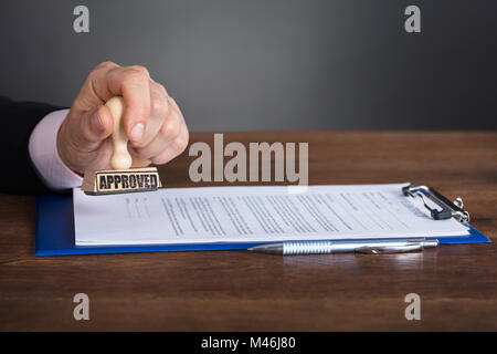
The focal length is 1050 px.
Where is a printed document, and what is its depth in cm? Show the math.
Position in the image: (255, 214)
Edge pixels: (76, 217), (461, 224)
Apparent size = sqrt((461 - 76)**2 + (224 - 217)**2) = 385 px
Physical size ~ 28.5 cm
Depth = focal length * physical size / apparent size = 1050 * 28.5 / 385 = 77.7 cm
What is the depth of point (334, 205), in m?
0.808
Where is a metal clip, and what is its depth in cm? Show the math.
Position in the image: (440, 201)
Edge pixels: (403, 187), (468, 218)
Apparent size = sqrt((468 - 403)**2 + (218 - 187)**2) = 72 px
Physical size ~ 5.4 cm
Depth = focal length * physical size / apparent size = 1050 * 5.4 / 72 = 78.8 cm
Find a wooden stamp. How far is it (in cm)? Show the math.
Position in the image: (119, 165)
Edge pixels: (117, 97), (120, 191)
Apparent size = sqrt((120 - 117)**2 + (191 - 97)**2) = 94 px
Physical size ~ 6.7 cm
Depth = focal length * physical size / apparent size = 1050 * 6.7 / 94 = 74.8 cm
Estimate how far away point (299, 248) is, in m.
0.705
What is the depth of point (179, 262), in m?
0.689
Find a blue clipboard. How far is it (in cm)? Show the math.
Position in the image: (64, 235)
Edge pixels: (38, 231), (488, 241)
Apparent size = sqrt((488 - 38)**2 + (241 - 231)**2) = 450 px
Physical size ~ 32.7 cm
Depth = focal length * physical size / apparent size = 1050 * 32.7 / 450 = 76.3 cm
